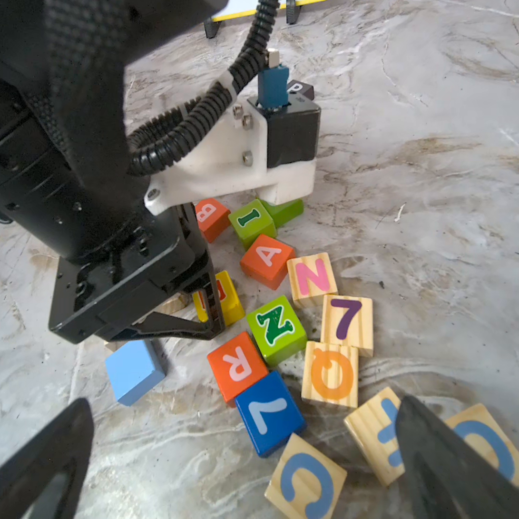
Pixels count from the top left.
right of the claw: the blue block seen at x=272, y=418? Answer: Yes
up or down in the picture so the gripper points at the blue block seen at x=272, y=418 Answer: down
